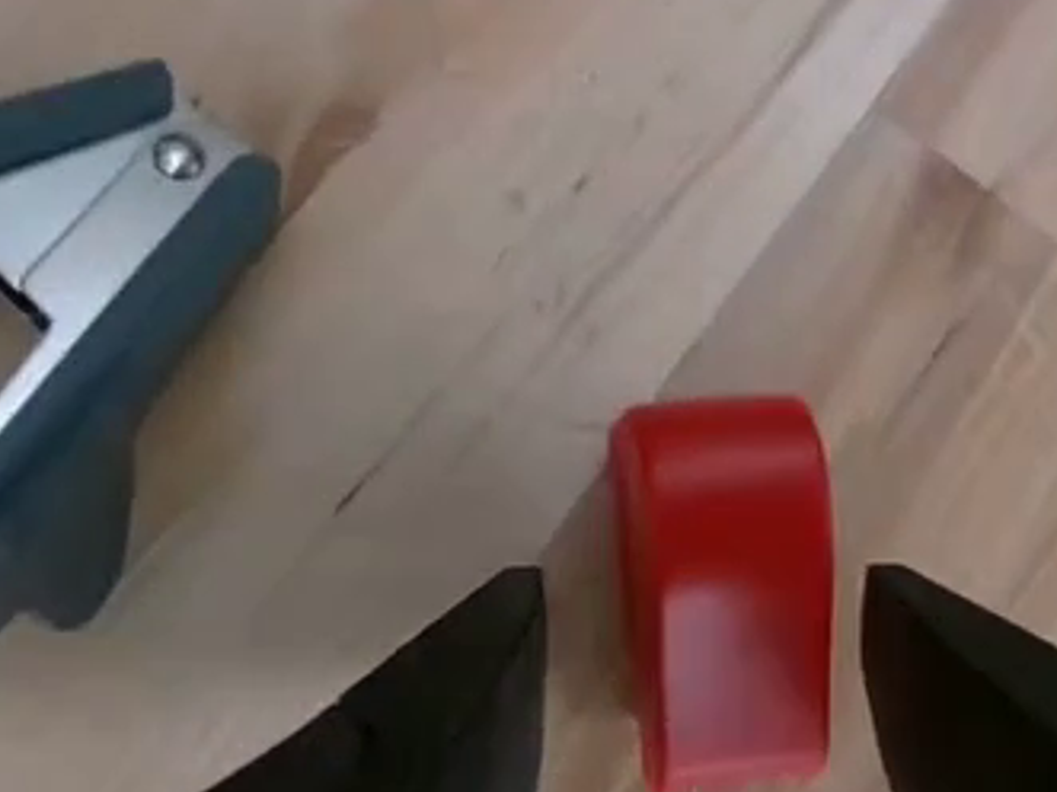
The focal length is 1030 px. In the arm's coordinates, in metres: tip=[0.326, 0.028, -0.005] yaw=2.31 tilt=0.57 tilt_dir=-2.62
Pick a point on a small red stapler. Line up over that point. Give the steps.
Small red stapler: at (720, 595)
Where the gripper would land: (713, 602)
Error right in the image: about -0.003 m
Error up in the image: about 0.000 m
Image right, in the arm's axes = (cos(yaw), sin(yaw)) = (cos(2.31), sin(2.31)) = (-0.674, 0.739)
Image up, in the arm's axes = (-sin(yaw), cos(yaw)) = (-0.739, -0.674)
Move = error right * image right + error up * image up = -0.003 * (-0.674, 0.739) + 0.000 * (-0.739, -0.674) = (0.002, -0.002) m
Goal = tip + move = (0.326, 0.028) + (0.002, -0.002) = (0.328, 0.026) m
Distance to move = sqrt(0.002^2 + (-0.002)^2) = 0.003 m
Already lined up (within 0.02 m)? 0.003 < 0.02, so yes
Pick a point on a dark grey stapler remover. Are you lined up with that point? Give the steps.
Dark grey stapler remover: at (116, 340)
Where the gripper would land: (713, 602)
Error right in the image: about -0.060 m
Error up in the image: about 0.025 m
Image right, in the arm's axes = (cos(yaw), sin(yaw)) = (cos(2.31), sin(2.31)) = (-0.674, 0.739)
Image up, in the arm's axes = (-sin(yaw), cos(yaw)) = (-0.739, -0.674)
Move = error right * image right + error up * image up = -0.060 * (-0.674, 0.739) + 0.025 * (-0.739, -0.674) = (0.022, -0.061) m
Goal = tip + move = (0.326, 0.028) + (0.022, -0.061) = (0.348, -0.033) m
Distance to move = sqrt(0.022^2 + (-0.061)^2) = 0.065 m
Lined up (within 0.02 m)? 0.065 >= 0.02, so no
